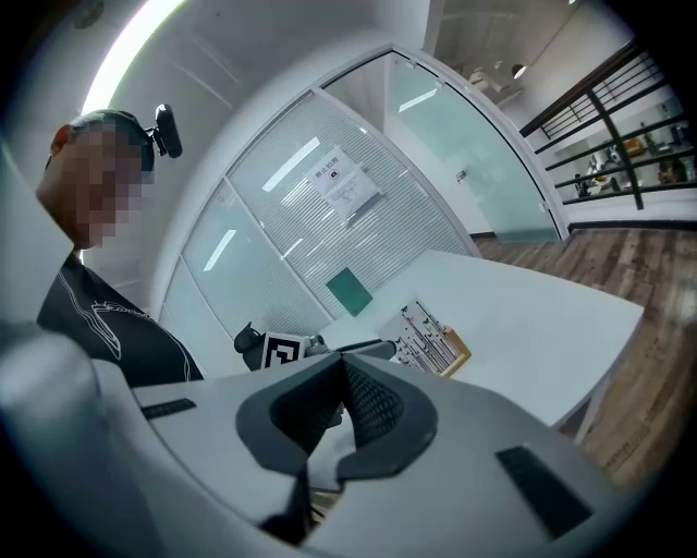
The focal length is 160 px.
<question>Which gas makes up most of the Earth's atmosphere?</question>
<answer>Nitrogen</answer>
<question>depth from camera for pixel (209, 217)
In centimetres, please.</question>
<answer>132.6</answer>
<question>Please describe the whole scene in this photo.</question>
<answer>A wide, round-edged view looks past a dark gripper toward a white table in a bright indoor space with frosted glass panels and a wood-look floor. A person in a dark T-shirt, with a device strapped to their head and their face blurred out, is on the left. A dark railing can be seen at the upper right, beyond an opening beside the glass.</answer>
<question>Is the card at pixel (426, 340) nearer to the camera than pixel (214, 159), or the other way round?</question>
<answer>card at pixel (426, 340)</answer>
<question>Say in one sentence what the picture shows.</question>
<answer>A fisheye view from a gripper shows a person in a dark shirt beside a white table in a room with glass partitions.</answer>
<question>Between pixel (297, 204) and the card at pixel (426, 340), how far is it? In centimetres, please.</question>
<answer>122.0</answer>
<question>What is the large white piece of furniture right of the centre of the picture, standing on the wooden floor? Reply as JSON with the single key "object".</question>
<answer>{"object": "table"}</answer>
